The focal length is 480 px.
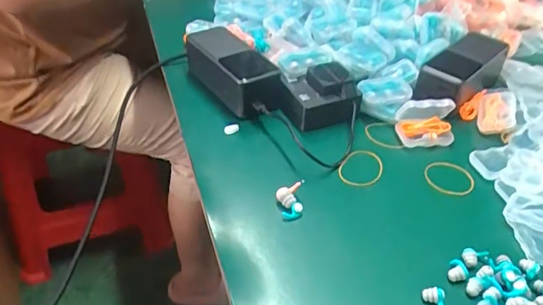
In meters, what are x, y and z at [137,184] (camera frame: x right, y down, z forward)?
(-0.288, 0.070, 1.034)

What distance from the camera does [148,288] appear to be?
1.279 metres

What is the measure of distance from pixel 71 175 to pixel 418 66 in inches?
47.57

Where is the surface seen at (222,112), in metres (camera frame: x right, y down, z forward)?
(-0.052, -0.042, 0.513)

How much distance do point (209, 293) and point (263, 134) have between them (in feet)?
2.331

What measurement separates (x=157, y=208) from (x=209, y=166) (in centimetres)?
67.9

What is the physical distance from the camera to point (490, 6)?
705mm

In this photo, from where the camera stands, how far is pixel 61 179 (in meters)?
1.467

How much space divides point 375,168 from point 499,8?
1.382 feet

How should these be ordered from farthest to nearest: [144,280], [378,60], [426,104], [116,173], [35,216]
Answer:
[144,280], [35,216], [116,173], [378,60], [426,104]

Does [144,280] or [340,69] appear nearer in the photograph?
[340,69]

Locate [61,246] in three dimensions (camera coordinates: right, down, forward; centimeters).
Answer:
(-49.3, 22.1, 113.3)

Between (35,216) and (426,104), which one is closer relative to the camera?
(426,104)

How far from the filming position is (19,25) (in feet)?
2.708

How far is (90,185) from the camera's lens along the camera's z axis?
1460 mm

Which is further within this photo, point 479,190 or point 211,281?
point 211,281

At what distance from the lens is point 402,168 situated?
457 mm

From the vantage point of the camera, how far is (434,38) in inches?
22.71

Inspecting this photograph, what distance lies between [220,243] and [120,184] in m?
0.712

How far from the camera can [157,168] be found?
970mm

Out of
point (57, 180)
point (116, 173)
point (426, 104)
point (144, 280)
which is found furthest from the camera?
point (57, 180)

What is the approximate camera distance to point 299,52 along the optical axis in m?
0.526

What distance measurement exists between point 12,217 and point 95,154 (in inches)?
12.19
